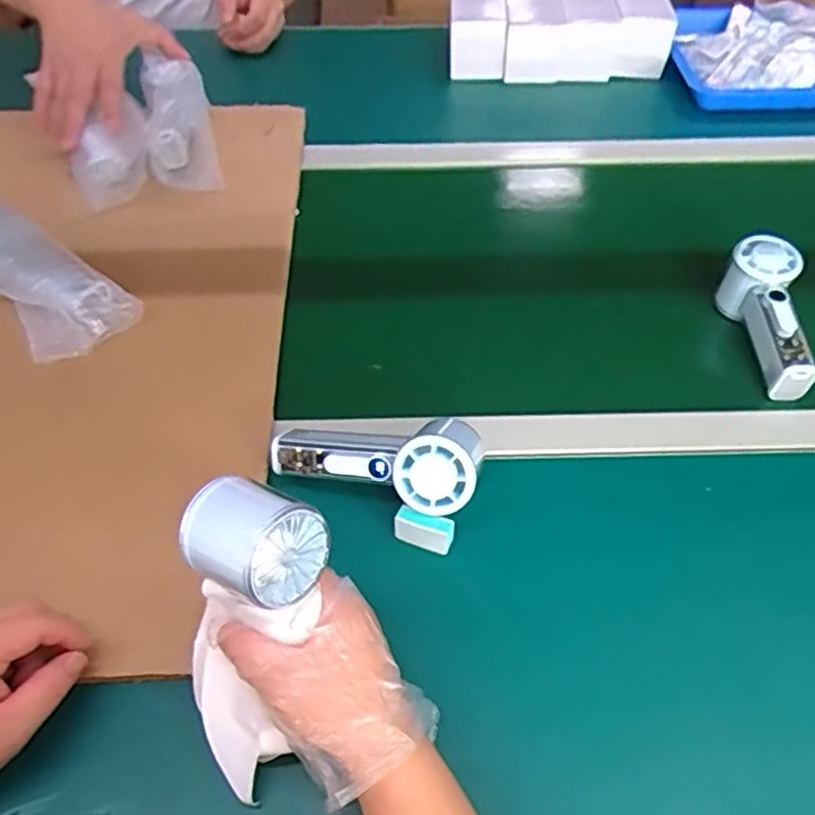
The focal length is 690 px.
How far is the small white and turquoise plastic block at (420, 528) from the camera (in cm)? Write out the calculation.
Endpoints: (393, 521), (454, 538)
True size: about 4.6 cm
Apparent size = sqrt((454 - 393)^2 + (538 - 521)^2) = 63 px
Depth = focal length * true size / apparent size = 690 * 4.6 / 63 = 50.4 cm
